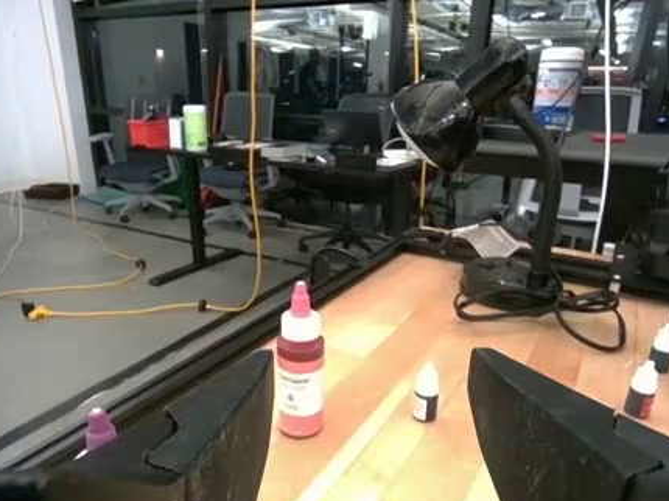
> Looking at this wrist camera image, in which direction, left or right, would the pink bottle at [301, 339] have to be shifted to sit in line with the gripper?
right
> Would the gripper fingertips undershoot the pink bottle at [301, 339] given a forward move of 0.1 m?
yes
